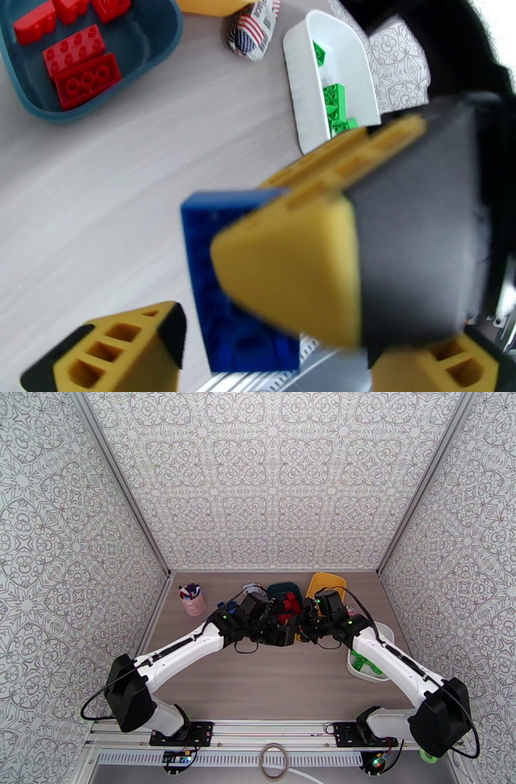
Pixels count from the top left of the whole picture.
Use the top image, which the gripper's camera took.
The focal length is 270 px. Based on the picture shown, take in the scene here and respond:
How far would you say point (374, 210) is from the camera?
0.132 ft

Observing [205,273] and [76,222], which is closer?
[205,273]

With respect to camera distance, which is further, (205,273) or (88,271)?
(88,271)

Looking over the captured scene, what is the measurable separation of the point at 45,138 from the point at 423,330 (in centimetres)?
28.0

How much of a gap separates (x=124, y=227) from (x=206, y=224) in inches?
7.97

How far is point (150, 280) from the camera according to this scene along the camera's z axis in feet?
0.798

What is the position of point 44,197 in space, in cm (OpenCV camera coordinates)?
(-19.7, 0.5, 17.6)

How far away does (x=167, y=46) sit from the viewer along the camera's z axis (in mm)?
196

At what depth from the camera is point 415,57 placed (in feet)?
1.499

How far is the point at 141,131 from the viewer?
24.3cm

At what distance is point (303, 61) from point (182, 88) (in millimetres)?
164

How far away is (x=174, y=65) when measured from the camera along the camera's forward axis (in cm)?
26.5

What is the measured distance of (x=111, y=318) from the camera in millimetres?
67

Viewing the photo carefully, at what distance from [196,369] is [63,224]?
0.733ft

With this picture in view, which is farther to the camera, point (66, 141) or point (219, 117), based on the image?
point (219, 117)

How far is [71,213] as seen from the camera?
0.194m

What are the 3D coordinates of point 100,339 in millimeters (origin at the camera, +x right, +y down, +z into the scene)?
(-47, 42, 56)
